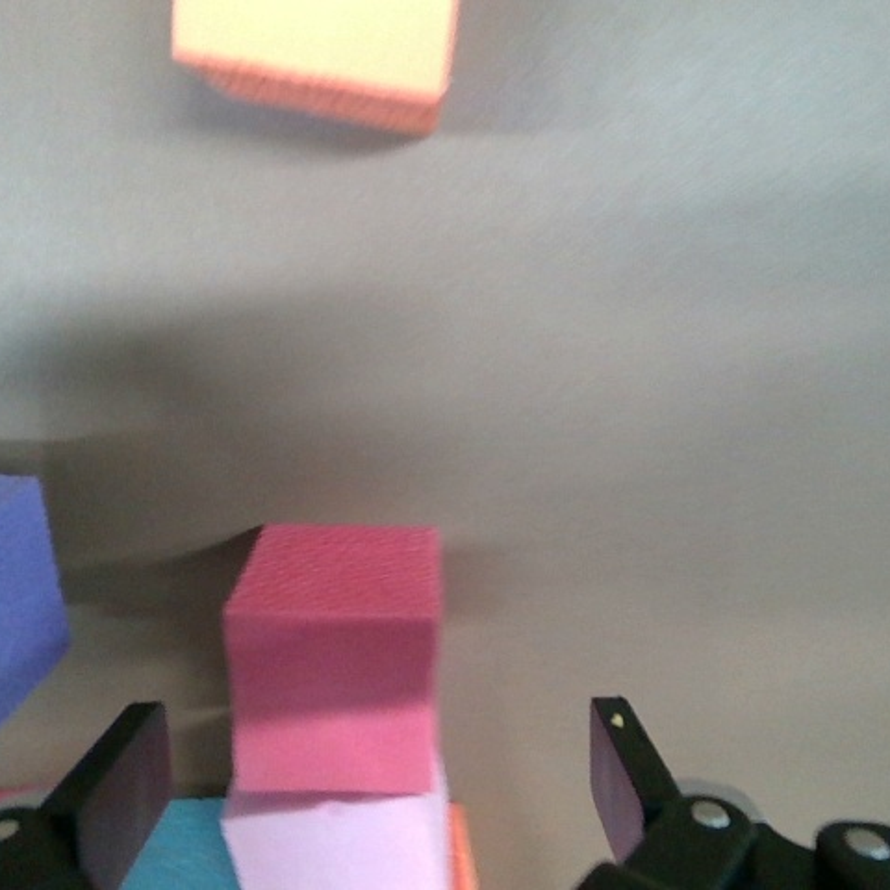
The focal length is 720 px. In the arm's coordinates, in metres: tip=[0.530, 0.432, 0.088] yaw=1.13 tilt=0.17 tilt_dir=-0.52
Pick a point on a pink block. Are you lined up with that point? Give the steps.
Pink block: at (332, 616)
Spot straight below the gripper: (388, 645)
Error right in the image ≈ -0.014 m
Error up in the image ≈ 0.009 m
Image right, in the arm's axes = (cos(yaw), sin(yaw)) = (cos(1.13), sin(1.13)) = (0.427, 0.904)
Image up, in the arm's axes = (-sin(yaw), cos(yaw)) = (-0.904, 0.427)
Move = error right * image right + error up * image up = -0.014 * (0.427, 0.904) + 0.009 * (-0.904, 0.427) = (-0.014, -0.009) m
New position = tip + move = (0.530, 0.432) + (-0.014, -0.009) = (0.516, 0.423) m
Length of the move = sqrt((-0.014)^2 + (-0.009)^2) = 0.017 m
Lined up (within 0.02 m)? 0.017 < 0.02, so yes
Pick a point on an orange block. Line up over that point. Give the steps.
Orange block: at (364, 63)
Spot straight below the gripper: (388, 645)
Error right in the image ≈ -0.001 m
Error up in the image ≈ 0.140 m
Image right, in the arm's axes = (cos(yaw), sin(yaw)) = (cos(1.13), sin(1.13)) = (0.427, 0.904)
Image up, in the arm's axes = (-sin(yaw), cos(yaw)) = (-0.904, 0.427)
Move = error right * image right + error up * image up = -0.001 * (0.427, 0.904) + 0.140 * (-0.904, 0.427) = (-0.127, 0.059) m
New position = tip + move = (0.530, 0.432) + (-0.127, 0.059) = (0.403, 0.491) m
Length of the move = sqrt((-0.127)^2 + 0.059^2) = 0.140 m
Lined up to begin with (within 0.02 m)? 0.140 >= 0.02, so no
